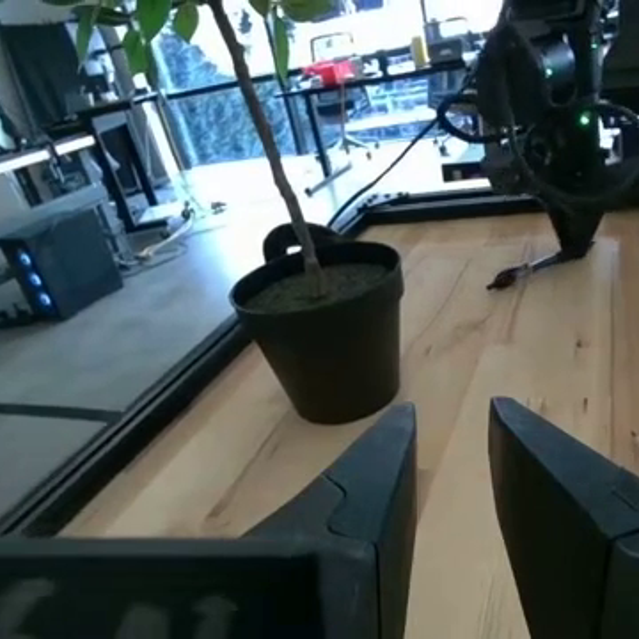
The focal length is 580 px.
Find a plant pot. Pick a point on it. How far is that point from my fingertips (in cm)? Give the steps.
Where the fingertips would meet: at (449, 425), depth ≈ 11.0 cm
Plant pot: at (329, 339), depth ≈ 36.3 cm
Ahead = object depth − fingertip depth = 36.3 − 11.0 = 25.3 cm
Right of the fingertips ≈ -5.2 cm
Down from the fingertips ≈ -0.9 cm
Total distance = √(ahead² + right² + down²) = √(25.3² + (-5.2)² + (-0.9)²) = 25.8 cm
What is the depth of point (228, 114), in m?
4.577
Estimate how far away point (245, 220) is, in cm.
433.7
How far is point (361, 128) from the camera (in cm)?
403.9
